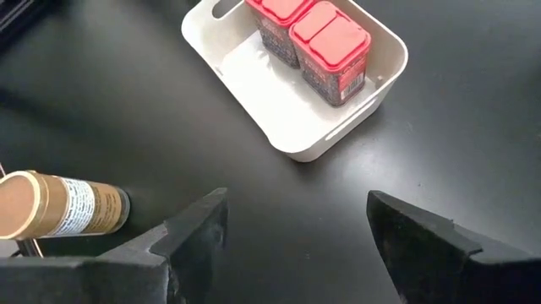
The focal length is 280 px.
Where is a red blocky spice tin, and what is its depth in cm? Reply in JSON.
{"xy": [331, 40], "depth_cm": 23.3}
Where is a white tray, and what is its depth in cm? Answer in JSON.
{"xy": [303, 125], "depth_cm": 30.8}
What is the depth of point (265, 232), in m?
0.293
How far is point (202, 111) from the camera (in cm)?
35.2
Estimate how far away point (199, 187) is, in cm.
32.5
